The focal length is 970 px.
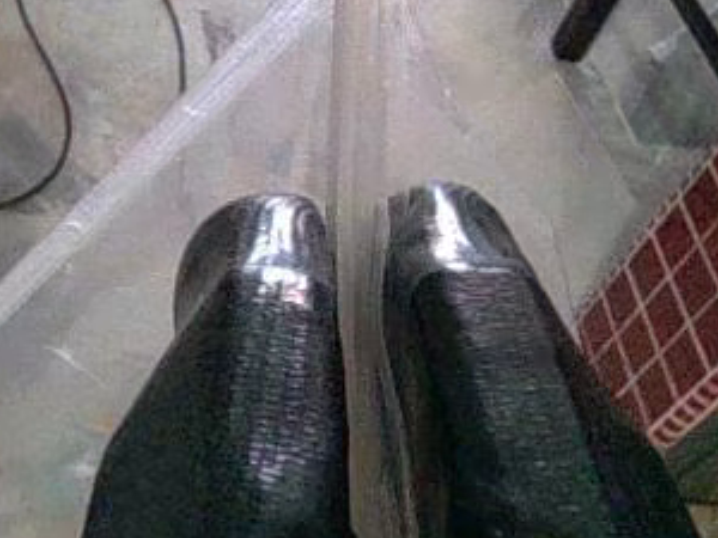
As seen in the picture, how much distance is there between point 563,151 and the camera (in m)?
1.166

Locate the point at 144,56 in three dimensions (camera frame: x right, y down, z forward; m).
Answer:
(-0.244, -0.242, 1.074)

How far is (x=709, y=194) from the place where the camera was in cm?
78.1

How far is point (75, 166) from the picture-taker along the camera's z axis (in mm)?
963

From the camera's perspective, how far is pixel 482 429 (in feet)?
0.211

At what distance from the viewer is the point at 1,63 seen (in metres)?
1.009

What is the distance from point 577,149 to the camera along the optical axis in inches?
46.27

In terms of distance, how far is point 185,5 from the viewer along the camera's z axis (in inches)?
44.98

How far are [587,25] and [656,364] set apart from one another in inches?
21.56

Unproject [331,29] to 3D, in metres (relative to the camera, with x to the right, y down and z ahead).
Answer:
(-0.003, -0.027, 0.109)

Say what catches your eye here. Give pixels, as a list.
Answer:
- clear plastic container (99, 417)

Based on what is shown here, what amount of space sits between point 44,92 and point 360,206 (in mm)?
983

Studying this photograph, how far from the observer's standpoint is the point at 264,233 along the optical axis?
0.273 ft

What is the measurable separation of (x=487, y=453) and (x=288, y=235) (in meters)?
0.028

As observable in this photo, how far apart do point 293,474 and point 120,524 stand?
0.011 metres
